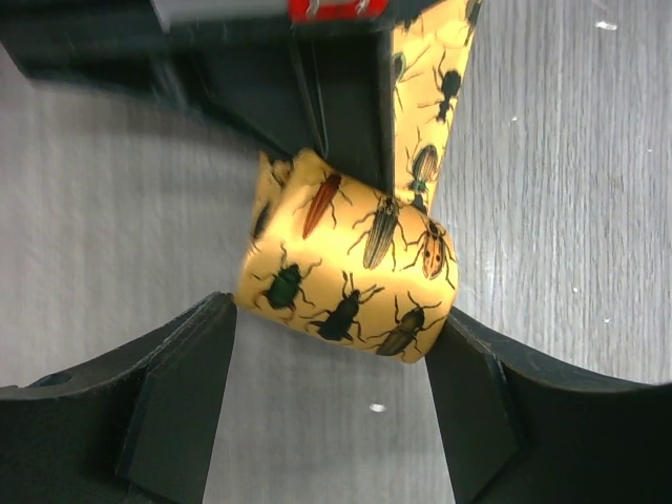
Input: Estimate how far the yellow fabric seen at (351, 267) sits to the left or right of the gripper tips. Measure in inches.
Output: right 0.3
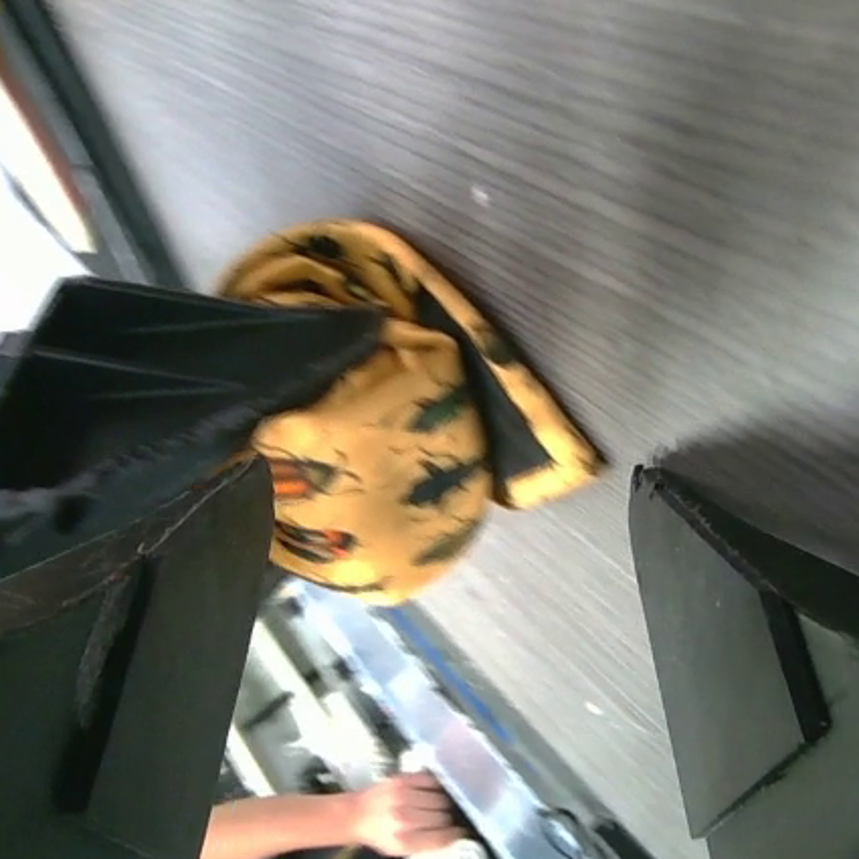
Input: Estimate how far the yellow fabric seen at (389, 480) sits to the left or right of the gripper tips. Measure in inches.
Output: left 0.5
